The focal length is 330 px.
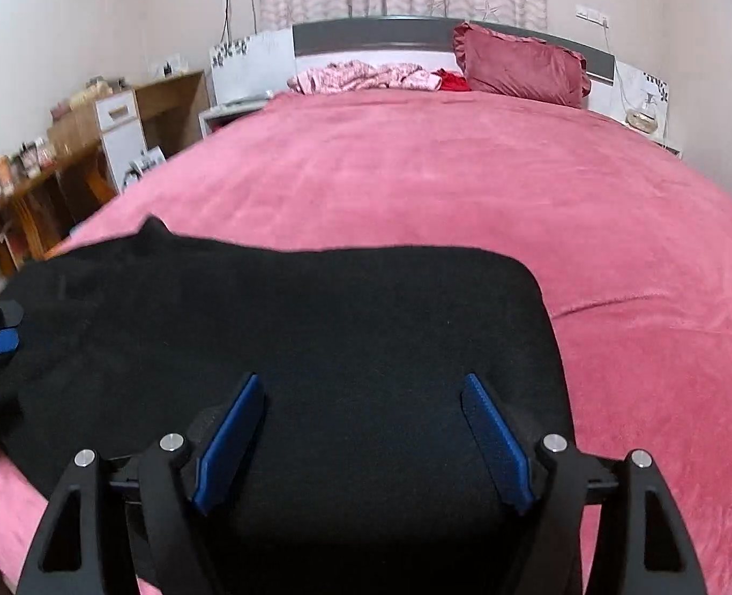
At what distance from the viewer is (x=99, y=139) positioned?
0.926 m

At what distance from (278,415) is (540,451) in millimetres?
87

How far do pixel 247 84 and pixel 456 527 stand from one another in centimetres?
197.4

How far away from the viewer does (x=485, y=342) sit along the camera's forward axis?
131 mm

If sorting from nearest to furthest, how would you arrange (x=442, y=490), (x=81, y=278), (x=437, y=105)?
(x=442, y=490) < (x=81, y=278) < (x=437, y=105)

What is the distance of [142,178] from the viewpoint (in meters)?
0.443

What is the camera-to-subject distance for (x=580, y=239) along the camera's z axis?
8.70 inches

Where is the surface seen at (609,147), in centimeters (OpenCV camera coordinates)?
(54.2, -32.9, 52.2)

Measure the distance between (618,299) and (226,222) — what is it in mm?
309

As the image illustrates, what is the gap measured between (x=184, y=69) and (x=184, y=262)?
2116mm

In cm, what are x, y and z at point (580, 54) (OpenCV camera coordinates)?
(113.6, -126.1, 107.7)

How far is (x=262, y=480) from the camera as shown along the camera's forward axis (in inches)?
3.52

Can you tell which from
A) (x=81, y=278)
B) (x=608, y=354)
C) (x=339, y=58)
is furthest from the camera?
(x=339, y=58)

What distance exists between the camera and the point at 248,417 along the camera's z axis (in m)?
0.097

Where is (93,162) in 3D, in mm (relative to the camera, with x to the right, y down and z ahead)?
(-1130, -558, 923)

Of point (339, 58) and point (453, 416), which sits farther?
point (339, 58)

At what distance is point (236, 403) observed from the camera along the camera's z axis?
93 millimetres

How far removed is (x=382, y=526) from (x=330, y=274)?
119 mm

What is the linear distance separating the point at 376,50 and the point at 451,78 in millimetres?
436

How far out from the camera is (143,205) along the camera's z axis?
331 mm

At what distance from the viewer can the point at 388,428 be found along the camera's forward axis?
0.106m

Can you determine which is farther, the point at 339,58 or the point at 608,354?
the point at 339,58

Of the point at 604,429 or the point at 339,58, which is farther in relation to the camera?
the point at 339,58
